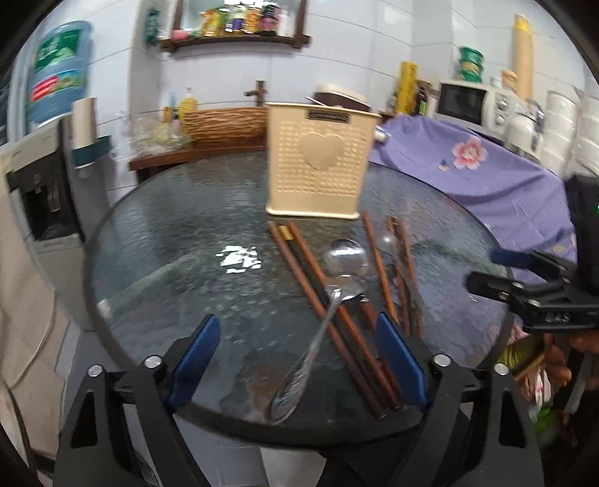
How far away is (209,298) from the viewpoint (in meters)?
0.194

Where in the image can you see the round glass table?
[169, 270]

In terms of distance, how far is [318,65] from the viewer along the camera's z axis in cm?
97.0

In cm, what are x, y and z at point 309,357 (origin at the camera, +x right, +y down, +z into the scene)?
(0.7, 7.6, 15.3)

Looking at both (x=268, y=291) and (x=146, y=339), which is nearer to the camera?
(x=146, y=339)

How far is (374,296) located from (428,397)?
6.25 inches

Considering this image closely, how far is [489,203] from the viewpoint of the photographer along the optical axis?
56.7cm

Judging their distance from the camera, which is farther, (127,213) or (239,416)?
(127,213)

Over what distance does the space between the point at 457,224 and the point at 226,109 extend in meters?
0.796

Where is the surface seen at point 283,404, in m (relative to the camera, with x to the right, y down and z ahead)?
(-0.010, 0.098, 0.123)

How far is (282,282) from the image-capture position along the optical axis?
0.218 meters

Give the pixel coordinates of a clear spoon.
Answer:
(389, 244)

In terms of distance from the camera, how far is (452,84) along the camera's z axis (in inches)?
28.13

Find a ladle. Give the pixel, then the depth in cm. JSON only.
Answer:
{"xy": [346, 257], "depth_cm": 22.4}

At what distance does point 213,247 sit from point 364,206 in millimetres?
257

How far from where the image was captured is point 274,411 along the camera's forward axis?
11.9 centimetres

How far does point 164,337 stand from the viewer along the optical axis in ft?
0.503

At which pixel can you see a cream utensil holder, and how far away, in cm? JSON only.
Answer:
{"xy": [320, 171], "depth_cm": 29.2}

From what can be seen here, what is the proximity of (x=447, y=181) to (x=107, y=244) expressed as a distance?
3.168 ft

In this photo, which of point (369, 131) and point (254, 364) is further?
point (369, 131)

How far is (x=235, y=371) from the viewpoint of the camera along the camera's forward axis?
0.463 feet

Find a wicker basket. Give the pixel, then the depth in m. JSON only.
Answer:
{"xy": [225, 122], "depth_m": 0.707}

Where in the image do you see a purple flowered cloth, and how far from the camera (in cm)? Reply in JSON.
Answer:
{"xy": [487, 176], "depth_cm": 58.5}
